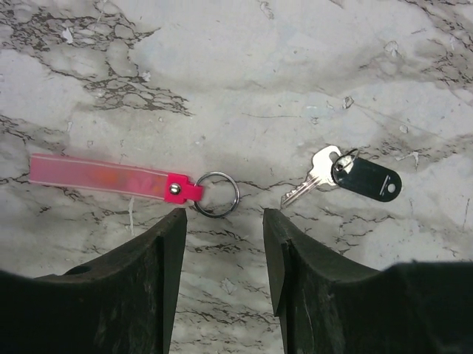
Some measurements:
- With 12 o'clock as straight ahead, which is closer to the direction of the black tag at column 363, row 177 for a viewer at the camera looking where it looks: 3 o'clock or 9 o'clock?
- 3 o'clock
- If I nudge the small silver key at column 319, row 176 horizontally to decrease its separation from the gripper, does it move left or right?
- left
